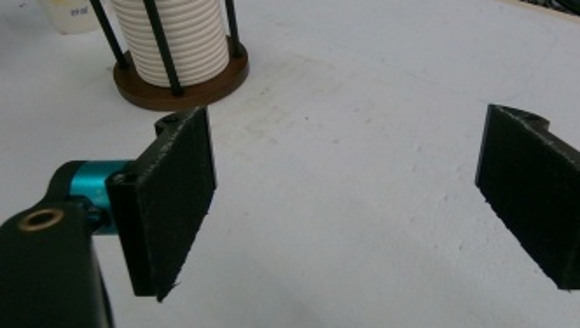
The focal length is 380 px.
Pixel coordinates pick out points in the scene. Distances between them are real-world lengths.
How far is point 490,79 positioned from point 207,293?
0.273 m

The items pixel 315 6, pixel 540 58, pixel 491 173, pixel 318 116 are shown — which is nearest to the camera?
pixel 491 173

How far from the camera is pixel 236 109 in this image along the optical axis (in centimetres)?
28.6

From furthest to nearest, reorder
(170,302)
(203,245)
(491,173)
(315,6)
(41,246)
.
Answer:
(315,6)
(203,245)
(170,302)
(491,173)
(41,246)

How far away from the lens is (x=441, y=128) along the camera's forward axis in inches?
10.39

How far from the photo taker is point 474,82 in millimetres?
301

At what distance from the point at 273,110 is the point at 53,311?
9.47 inches

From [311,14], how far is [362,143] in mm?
201

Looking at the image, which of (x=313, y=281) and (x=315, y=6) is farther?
(x=315, y=6)

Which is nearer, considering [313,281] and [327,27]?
[313,281]

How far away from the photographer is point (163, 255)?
8.2cm

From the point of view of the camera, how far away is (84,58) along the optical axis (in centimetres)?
34.4

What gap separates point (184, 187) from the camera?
0.306ft

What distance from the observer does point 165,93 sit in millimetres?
285

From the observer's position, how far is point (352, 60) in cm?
33.0

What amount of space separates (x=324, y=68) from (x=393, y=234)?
6.65 inches

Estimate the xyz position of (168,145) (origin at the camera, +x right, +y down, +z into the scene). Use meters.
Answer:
(-0.027, -0.004, 0.087)

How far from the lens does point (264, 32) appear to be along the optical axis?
0.369m

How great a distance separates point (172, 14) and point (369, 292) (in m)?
0.208

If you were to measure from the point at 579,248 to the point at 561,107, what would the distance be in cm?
25.9

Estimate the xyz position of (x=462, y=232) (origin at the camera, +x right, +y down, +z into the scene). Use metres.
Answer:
(0.094, 0.038, 0.203)

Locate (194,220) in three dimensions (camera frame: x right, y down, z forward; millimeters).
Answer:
(-24, 14, 100)

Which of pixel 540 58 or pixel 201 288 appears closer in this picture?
pixel 201 288
